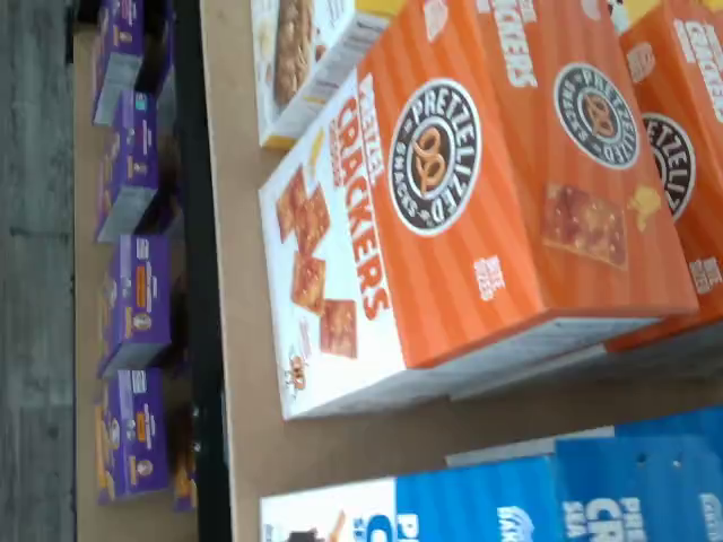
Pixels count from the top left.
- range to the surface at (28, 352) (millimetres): 994
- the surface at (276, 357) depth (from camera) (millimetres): 383
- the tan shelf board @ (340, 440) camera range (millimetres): 385
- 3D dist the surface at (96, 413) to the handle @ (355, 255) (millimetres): no handle in this image
